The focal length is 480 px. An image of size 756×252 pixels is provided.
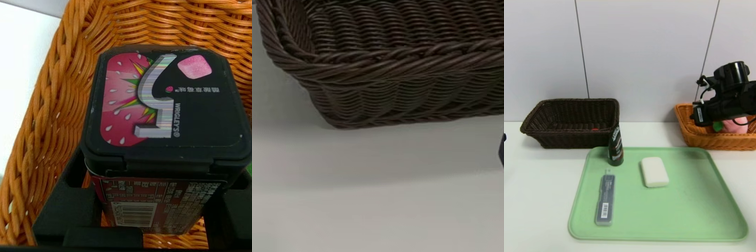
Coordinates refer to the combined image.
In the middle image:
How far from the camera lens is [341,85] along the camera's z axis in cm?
27.2

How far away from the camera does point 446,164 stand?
0.35m

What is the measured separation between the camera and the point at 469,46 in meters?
0.28

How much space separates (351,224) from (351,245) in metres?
0.01

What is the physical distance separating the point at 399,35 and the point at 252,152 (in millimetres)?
158

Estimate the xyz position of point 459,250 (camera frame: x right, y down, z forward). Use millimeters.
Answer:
(49, 77, 306)

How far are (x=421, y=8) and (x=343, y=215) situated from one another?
208 millimetres

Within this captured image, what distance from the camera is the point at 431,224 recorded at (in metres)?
0.32

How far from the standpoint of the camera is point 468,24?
16.61 inches

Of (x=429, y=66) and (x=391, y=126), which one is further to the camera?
(x=391, y=126)

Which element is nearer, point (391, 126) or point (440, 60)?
point (440, 60)

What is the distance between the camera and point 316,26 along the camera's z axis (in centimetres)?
40.7

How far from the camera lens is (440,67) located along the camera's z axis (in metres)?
0.27

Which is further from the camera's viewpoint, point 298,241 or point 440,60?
point 298,241

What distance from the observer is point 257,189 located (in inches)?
12.64

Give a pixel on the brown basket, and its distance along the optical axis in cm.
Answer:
(441,75), 29.5 cm

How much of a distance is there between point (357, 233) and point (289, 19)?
14.6cm

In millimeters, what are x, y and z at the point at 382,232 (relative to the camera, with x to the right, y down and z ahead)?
(2, 68, 310)
